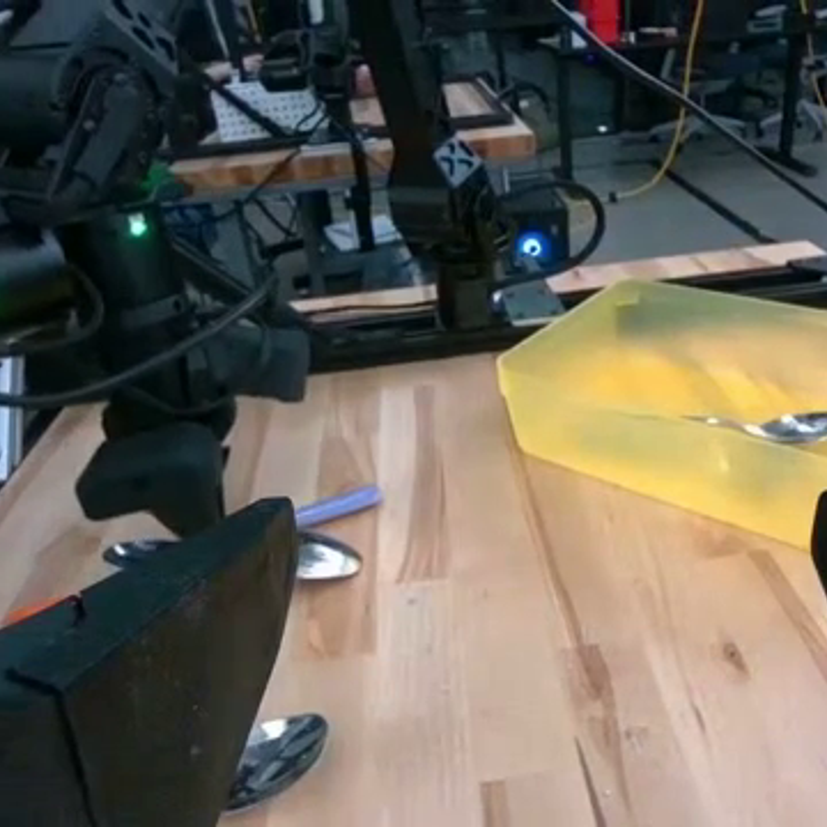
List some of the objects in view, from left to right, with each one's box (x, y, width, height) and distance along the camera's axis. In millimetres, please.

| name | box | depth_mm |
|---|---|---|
| metal spoon | [225, 714, 104, 99] | 311 |
| purple pen | [296, 485, 85, 43] | 485 |

